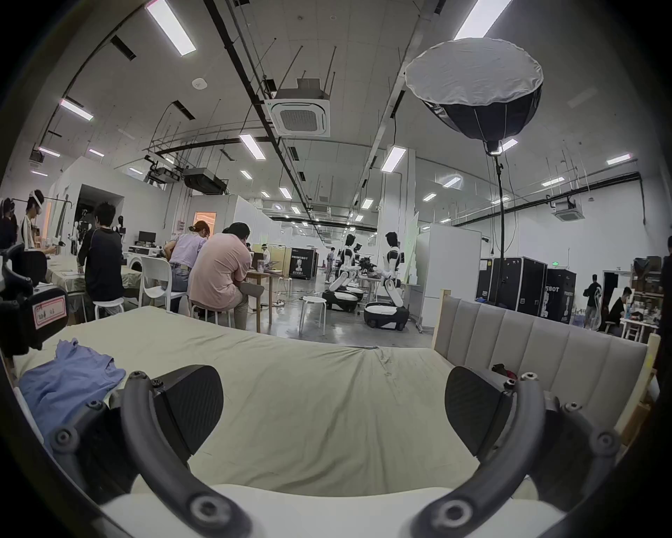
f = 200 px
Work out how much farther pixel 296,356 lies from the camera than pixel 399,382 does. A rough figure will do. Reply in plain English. 15cm, approximately.
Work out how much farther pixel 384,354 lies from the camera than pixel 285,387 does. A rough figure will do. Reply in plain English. 37cm, approximately.
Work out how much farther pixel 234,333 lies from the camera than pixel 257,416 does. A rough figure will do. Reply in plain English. 54cm, approximately.
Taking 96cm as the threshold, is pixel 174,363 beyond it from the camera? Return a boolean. false
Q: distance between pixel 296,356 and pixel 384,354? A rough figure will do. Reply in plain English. Estimated: 45cm.
